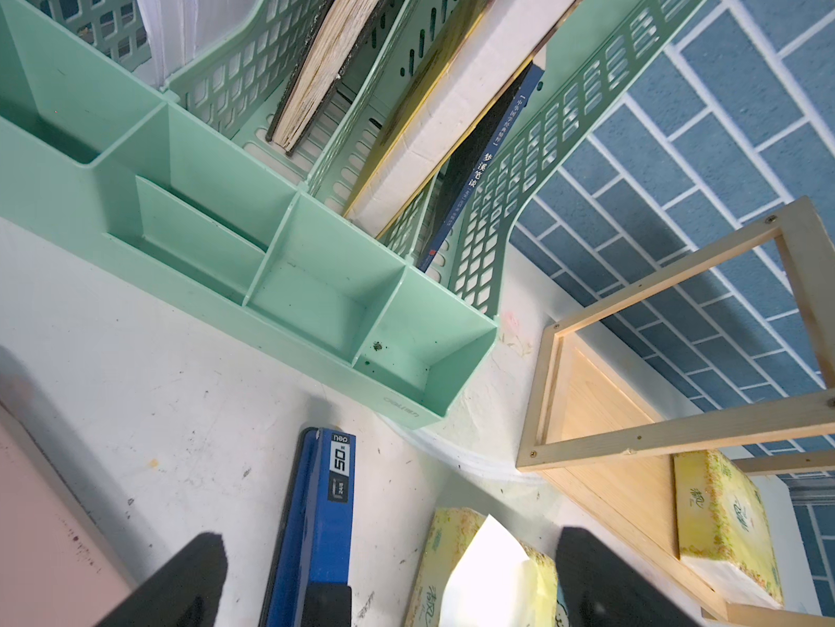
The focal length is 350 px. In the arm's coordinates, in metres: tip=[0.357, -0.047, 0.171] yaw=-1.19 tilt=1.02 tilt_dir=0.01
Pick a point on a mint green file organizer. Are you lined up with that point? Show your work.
Mint green file organizer: pixel (156, 188)
Going straight down, the gripper lands at: (261, 524)
Offset right in the image ≈ -0.097 m
Offset up in the image ≈ 0.163 m
Image right, in the arm's axes = (cos(yaw), sin(yaw)) = (cos(-1.19), sin(-1.19)) = (0.372, -0.928)
Image up, in the arm's axes = (-sin(yaw), cos(yaw)) = (0.928, 0.372)
Move = offset right · image right + offset up · image up = -0.097 · (0.372, -0.928) + 0.163 · (0.928, 0.372) = (0.115, 0.151) m
Goal = tip + move = (0.357, -0.047) + (0.115, 0.151) = (0.472, 0.104) m
Distance to move = √(0.115² + 0.151²) = 0.190 m
Lined up (within 0.02 m)? 0.190 ≥ 0.02, so no
